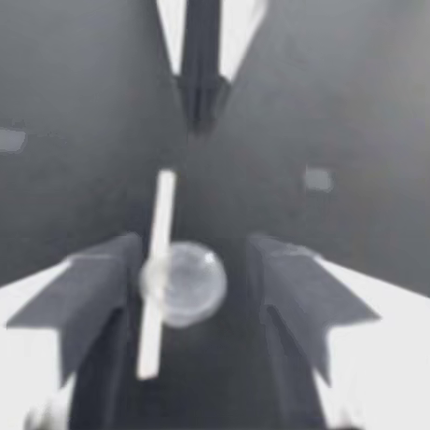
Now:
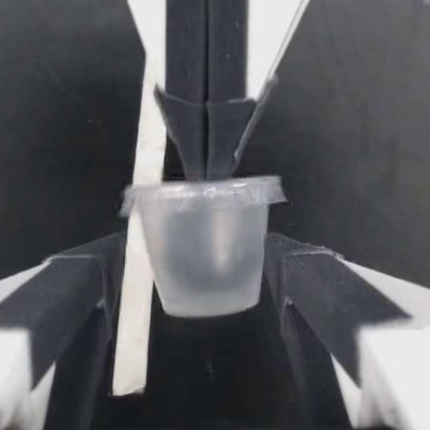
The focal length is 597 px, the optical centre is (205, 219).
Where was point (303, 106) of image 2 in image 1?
[240, 237]
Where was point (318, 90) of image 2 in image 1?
[248, 229]
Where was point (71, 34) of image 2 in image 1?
[118, 200]
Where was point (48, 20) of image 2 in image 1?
[106, 193]
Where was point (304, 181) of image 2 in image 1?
[240, 274]
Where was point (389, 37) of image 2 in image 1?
[286, 204]
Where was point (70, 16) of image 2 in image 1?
[117, 191]
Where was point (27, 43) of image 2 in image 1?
[95, 203]
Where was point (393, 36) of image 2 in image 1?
[288, 203]
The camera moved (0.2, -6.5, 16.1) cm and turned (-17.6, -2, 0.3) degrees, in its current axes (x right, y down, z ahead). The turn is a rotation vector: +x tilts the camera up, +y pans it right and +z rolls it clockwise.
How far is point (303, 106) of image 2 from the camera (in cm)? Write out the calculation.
Same point in image 1: (240, 237)
Lens distortion: small
Without the rotation = (240, 237) rotated by (17.6, 2, -0.3) degrees = (263, 49)
Shift in y = 49 - 106 = -57 px
Pixels from centre = 49 - 219 = -170 px
Depth = (focal length · move down - pixels from centre · move ahead) / shift = (597 · (-6.5) - (-170) · 16.1) / (-57) = (-3880.5 - (-2737)) / (-57) = -1143.5 / (-57) = 20.1 cm
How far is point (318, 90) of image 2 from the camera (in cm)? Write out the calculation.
Same point in image 1: (248, 229)
Lens distortion: small
Without the rotation = (248, 229) rotated by (17.6, 2, -0.3) degrees = (271, 40)
Shift in y = 40 - 90 = -50 px
Pixels from centre = 40 - 219 = -179 px
Depth = (focal length · move down - pixels from centre · move ahead) / shift = (597 · (-6.5) - (-179) · 16.1) / (-50) = (-3880.5 - (-2881.9)) / (-50) = -998.6 / (-50) = 20.0 cm
